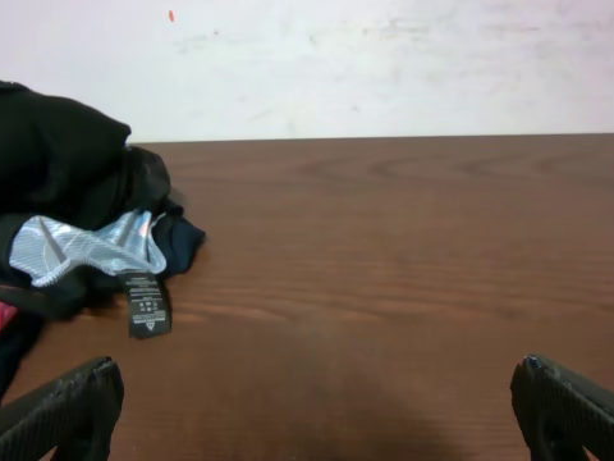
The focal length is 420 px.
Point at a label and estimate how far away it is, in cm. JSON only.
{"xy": [150, 309], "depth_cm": 30.2}
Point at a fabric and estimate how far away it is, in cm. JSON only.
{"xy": [55, 247], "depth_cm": 27.9}
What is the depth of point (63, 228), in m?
0.294
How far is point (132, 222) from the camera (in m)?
0.341
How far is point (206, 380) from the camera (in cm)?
27.3
